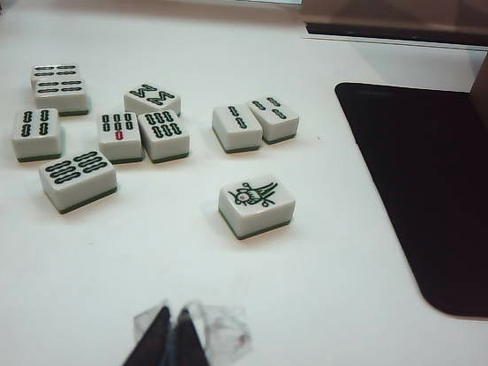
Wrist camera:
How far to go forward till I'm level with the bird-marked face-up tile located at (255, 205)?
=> 6.0 inches.
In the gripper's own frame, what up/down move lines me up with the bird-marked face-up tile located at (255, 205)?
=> 2.8 inches down.
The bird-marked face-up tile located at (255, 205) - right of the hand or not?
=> Yes.
